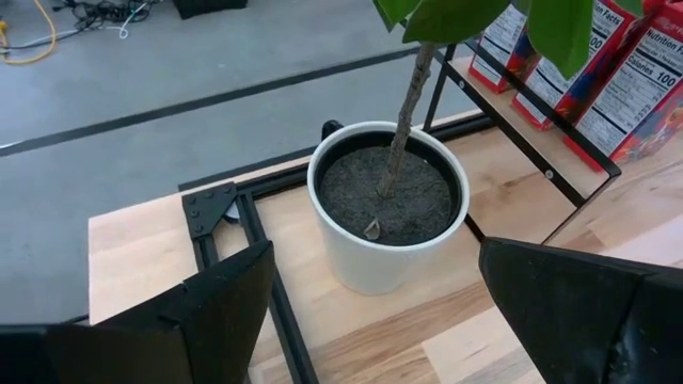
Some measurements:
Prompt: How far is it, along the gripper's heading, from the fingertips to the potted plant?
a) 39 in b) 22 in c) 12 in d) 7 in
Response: d

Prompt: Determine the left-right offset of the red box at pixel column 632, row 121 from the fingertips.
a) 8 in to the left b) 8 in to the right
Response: b

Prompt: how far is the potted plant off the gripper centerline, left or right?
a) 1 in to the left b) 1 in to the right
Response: b

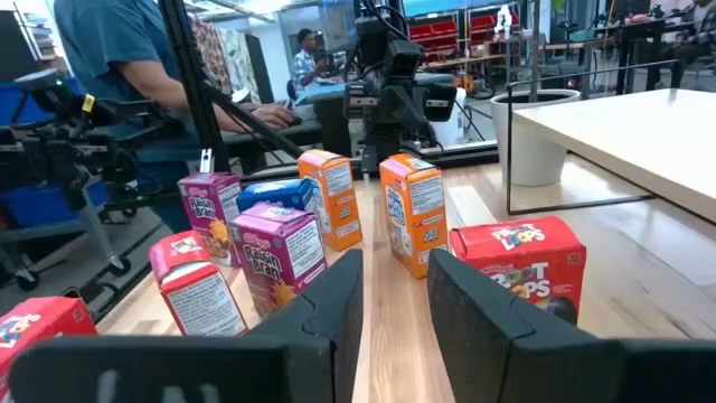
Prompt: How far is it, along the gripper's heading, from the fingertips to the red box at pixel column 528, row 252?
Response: 3 in

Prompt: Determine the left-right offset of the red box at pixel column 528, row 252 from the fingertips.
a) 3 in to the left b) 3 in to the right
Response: b

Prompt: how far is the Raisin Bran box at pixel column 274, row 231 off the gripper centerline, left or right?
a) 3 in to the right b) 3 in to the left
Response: b

